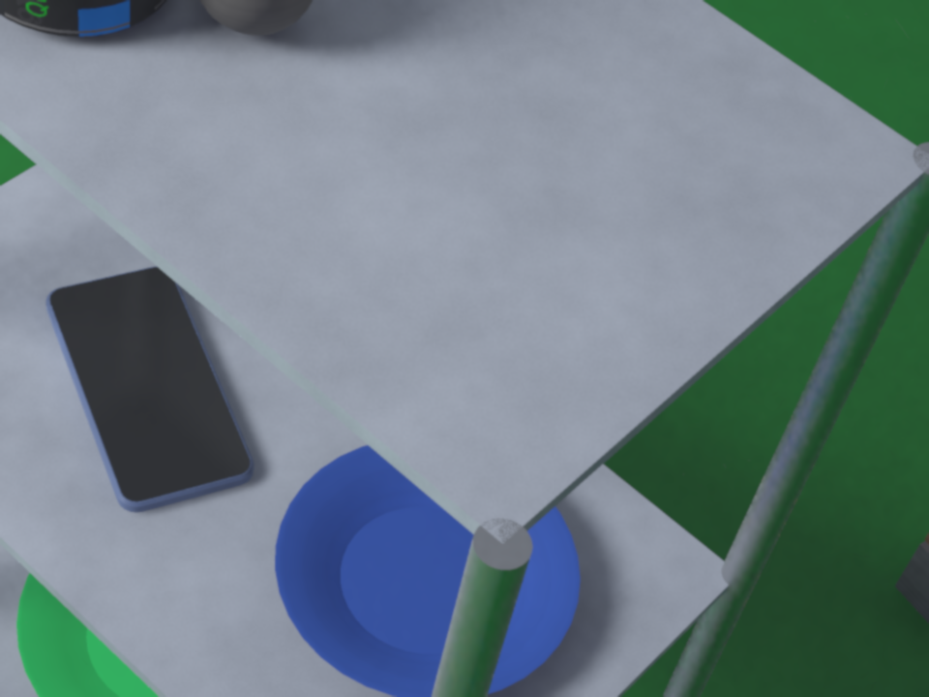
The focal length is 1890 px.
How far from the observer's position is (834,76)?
1.67 meters

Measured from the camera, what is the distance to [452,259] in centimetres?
65.9

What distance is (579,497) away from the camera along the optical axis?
0.97 meters

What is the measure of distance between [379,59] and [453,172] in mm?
62

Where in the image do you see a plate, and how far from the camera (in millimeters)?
(404, 578), 925 millimeters

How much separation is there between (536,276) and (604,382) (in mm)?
49

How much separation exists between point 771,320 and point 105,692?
59.8 centimetres

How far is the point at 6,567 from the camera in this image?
1246mm

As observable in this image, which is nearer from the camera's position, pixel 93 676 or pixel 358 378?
pixel 358 378

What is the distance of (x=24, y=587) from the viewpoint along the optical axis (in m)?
1.21

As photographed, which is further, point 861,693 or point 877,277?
point 861,693

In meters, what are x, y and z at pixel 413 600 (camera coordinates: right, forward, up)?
(-0.025, 0.918, -0.122)

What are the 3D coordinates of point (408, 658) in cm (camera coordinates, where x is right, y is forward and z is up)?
(-2.6, 89.5, -14.7)

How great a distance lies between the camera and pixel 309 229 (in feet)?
2.16

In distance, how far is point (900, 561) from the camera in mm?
1357

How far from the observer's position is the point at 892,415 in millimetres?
1440

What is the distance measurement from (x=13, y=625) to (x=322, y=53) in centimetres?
63.1

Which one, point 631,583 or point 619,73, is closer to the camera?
point 619,73
